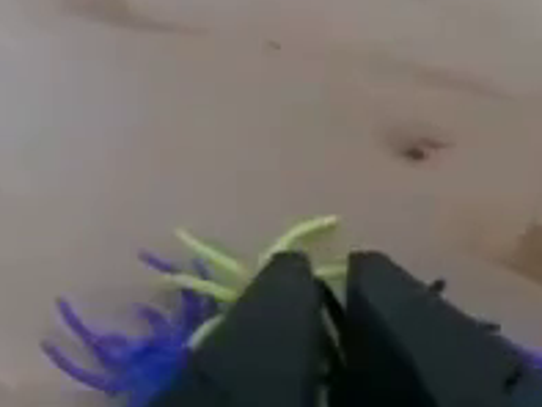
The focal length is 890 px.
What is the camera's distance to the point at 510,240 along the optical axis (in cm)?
11.5

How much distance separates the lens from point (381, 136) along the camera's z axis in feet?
0.385

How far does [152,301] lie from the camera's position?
0.125 metres

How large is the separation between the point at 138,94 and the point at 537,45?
0.176ft

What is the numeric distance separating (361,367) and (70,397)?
0.055 metres

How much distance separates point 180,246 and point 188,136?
1.5cm

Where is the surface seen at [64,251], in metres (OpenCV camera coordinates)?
(-0.029, 0.007, 0.127)

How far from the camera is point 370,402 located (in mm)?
87

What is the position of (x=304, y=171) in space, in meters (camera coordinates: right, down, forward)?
(0.004, -0.004, 0.120)

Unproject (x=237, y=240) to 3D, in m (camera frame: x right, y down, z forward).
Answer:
(-0.005, 0.005, 0.122)

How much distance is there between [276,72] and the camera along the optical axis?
11.9cm

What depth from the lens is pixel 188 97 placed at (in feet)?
0.400

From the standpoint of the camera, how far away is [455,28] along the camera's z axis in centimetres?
11.5

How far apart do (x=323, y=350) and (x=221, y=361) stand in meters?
0.011

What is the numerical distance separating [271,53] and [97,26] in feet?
0.083

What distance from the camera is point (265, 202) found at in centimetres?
12.1

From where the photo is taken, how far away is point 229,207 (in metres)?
0.122

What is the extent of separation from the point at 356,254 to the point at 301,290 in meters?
0.022
